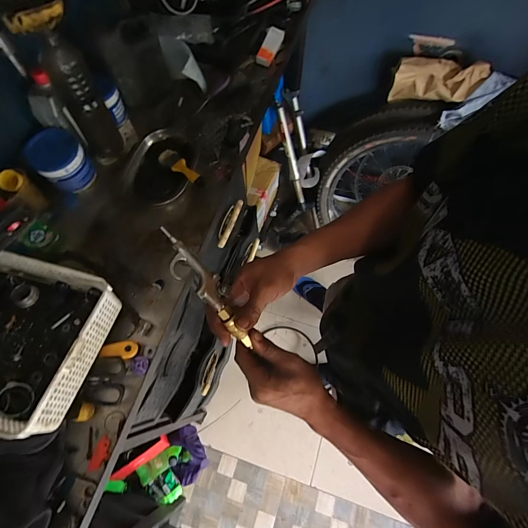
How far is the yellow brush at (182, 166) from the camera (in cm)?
71.4
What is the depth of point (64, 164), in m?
0.638
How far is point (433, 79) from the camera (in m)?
0.976
